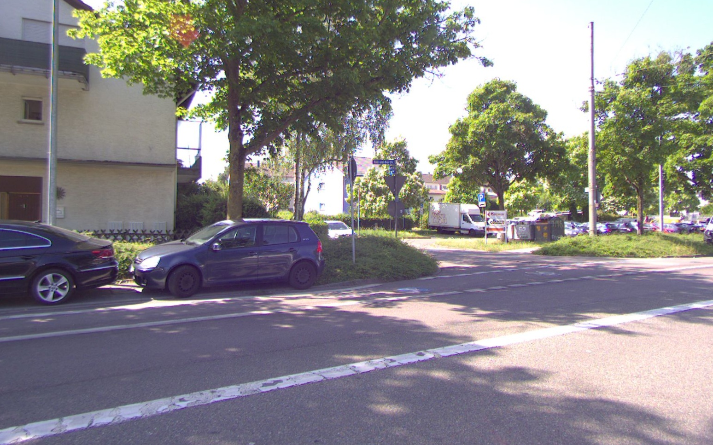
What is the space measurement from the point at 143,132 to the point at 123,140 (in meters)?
0.77

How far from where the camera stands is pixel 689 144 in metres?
27.3

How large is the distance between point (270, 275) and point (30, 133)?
1195 cm

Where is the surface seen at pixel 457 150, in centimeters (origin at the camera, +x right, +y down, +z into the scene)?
(662, -458, 3042)

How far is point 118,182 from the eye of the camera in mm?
16617

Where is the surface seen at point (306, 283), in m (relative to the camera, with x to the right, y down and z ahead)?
(-1.13, 1.31, 10.10)

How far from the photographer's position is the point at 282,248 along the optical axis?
9758 mm

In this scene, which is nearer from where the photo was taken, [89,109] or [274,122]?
[274,122]

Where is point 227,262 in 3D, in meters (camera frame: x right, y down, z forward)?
(-2.63, 0.79, 9.09)

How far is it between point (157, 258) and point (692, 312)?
896 cm

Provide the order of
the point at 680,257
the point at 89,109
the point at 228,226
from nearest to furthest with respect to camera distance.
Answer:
the point at 228,226 → the point at 89,109 → the point at 680,257

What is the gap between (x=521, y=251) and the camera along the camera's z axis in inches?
805

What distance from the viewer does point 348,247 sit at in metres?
13.4

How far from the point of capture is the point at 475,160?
88.0 feet

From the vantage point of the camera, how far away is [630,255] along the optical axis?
1827 cm

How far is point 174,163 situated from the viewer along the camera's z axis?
18017 mm

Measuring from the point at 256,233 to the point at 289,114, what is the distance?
3.64 meters

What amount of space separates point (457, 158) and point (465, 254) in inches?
428

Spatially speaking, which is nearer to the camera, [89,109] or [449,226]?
[89,109]

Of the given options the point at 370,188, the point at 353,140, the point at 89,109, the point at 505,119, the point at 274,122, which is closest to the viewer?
the point at 274,122

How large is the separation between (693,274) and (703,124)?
23118 millimetres

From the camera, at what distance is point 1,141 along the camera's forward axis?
14932 mm

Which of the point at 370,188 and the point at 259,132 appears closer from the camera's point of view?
the point at 259,132
